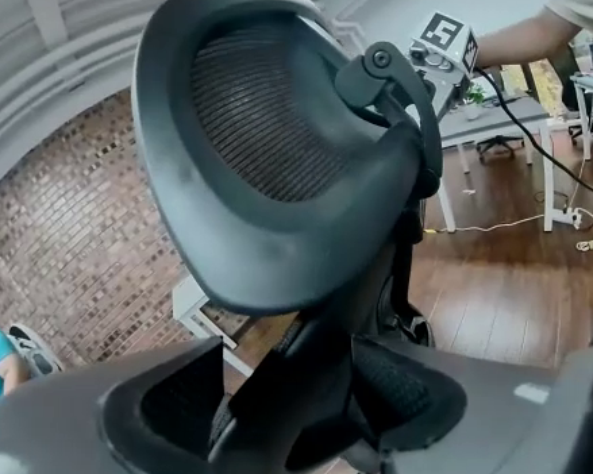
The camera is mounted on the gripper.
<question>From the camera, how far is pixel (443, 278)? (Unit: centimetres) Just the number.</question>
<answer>117</answer>
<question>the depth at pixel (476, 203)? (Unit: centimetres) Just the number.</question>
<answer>151</answer>
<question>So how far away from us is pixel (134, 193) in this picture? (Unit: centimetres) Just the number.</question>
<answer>133</answer>
